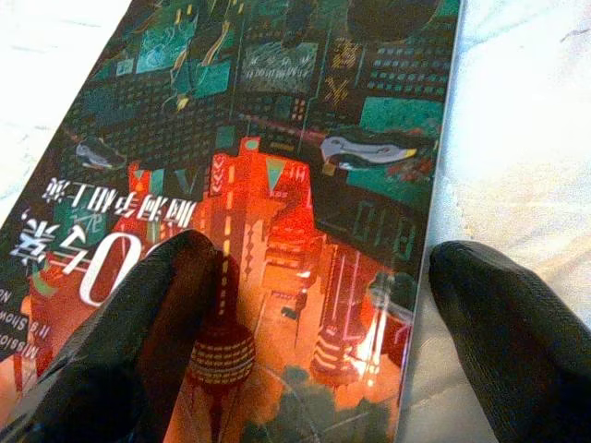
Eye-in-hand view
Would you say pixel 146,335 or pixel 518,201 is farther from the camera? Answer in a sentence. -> Between pixel 146,335 and pixel 518,201, the one lying at greater depth is pixel 518,201.
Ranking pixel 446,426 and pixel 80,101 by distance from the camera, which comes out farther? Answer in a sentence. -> Looking at pixel 446,426 and pixel 80,101, the one further back is pixel 80,101.
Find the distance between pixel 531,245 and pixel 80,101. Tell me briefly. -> The distance separating pixel 531,245 and pixel 80,101 is roughly 16.5 cm.
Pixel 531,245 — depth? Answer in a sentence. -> From the viewpoint of this photo, pixel 531,245 is 9.7 cm away.
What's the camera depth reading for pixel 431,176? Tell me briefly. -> The camera depth at pixel 431,176 is 9.9 cm.
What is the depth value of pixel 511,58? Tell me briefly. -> The camera's distance to pixel 511,58 comes out to 10.9 cm.
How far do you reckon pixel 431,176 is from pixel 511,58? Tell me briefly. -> Pixel 431,176 and pixel 511,58 are 4.6 cm apart.
